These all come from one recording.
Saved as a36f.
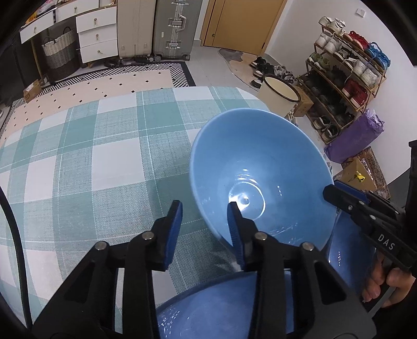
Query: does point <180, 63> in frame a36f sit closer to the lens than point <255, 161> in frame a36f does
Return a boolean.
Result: false
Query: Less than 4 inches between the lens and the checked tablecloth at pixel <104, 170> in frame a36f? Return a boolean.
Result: false
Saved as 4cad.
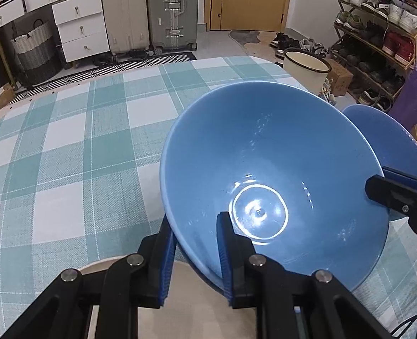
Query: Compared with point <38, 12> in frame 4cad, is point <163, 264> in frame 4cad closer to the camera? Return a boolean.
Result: true
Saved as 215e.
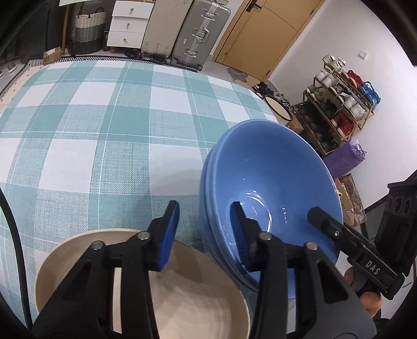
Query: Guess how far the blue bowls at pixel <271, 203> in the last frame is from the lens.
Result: 8.1 inches
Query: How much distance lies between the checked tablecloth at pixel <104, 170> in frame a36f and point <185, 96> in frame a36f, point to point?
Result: 9.4 inches
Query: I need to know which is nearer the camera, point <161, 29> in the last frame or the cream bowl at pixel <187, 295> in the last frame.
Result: the cream bowl at pixel <187, 295> in the last frame
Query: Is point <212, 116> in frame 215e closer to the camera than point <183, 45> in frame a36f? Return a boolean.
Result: true
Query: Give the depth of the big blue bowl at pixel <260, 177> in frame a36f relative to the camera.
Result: 8.9 inches
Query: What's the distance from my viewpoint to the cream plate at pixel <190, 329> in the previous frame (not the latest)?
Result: 7.3 inches
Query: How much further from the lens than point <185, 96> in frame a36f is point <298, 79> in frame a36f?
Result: 50.4 inches
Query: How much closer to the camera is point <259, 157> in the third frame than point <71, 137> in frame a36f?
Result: 1.4 inches
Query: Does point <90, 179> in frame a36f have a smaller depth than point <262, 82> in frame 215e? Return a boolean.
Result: true
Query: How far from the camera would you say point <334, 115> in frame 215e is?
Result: 56.0 inches
